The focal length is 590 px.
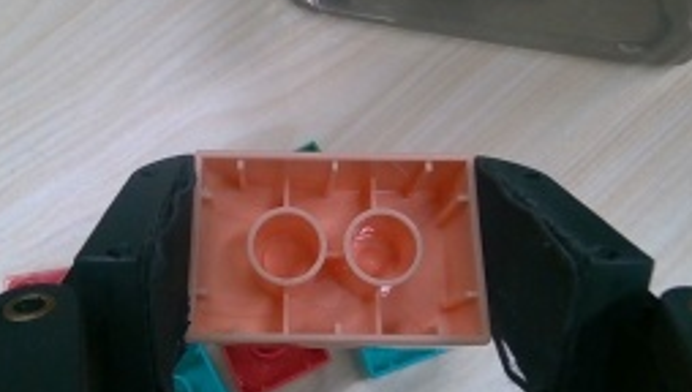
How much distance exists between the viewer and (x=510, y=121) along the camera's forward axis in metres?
0.26

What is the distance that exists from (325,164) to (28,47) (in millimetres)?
212

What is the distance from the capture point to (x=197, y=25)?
261 mm

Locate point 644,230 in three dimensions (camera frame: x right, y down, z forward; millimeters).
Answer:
(119, 13, 251)

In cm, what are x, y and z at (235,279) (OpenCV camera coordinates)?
(-1.8, 1.3, 9.5)

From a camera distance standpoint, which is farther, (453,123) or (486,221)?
(453,123)

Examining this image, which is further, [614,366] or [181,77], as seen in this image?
[181,77]

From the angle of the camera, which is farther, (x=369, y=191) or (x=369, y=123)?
(x=369, y=123)

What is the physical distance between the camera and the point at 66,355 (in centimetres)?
5.8

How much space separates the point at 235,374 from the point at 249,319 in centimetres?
10.8

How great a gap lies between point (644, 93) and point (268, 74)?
16.7 centimetres

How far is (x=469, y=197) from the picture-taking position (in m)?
0.10

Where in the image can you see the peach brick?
(339, 249)

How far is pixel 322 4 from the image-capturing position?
0.27 metres

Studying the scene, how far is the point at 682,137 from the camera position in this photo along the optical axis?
0.27m

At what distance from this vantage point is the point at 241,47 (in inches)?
10.21

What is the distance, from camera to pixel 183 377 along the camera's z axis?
7.50 inches
